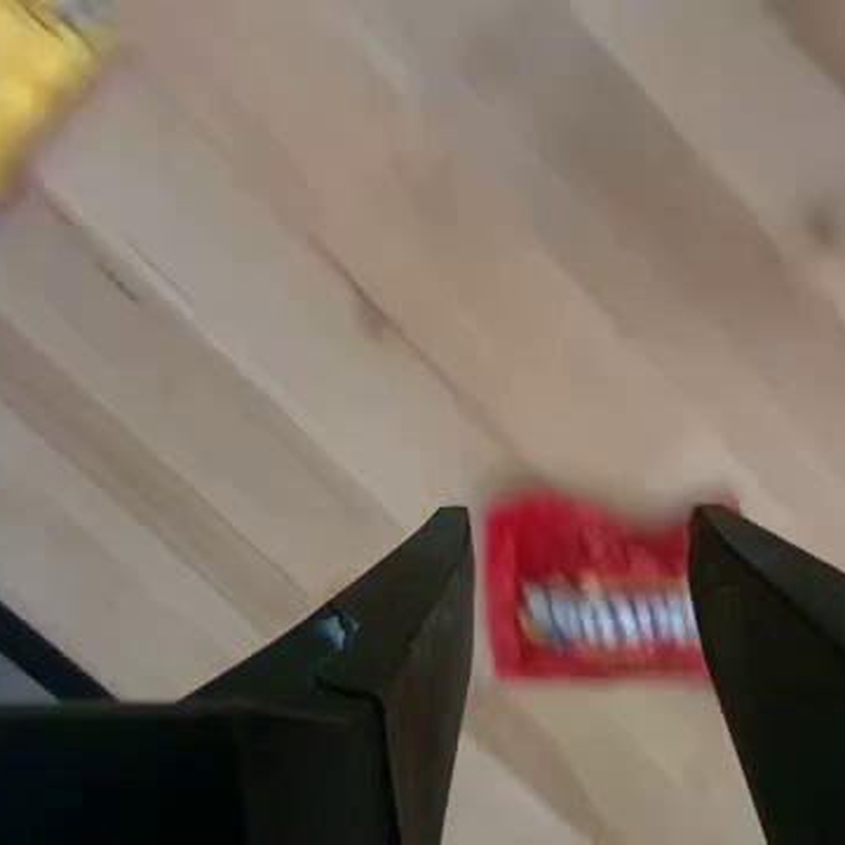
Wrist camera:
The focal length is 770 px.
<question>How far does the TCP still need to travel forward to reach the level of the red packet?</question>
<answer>9.1 centimetres</answer>
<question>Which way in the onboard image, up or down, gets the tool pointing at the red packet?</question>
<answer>Down</answer>
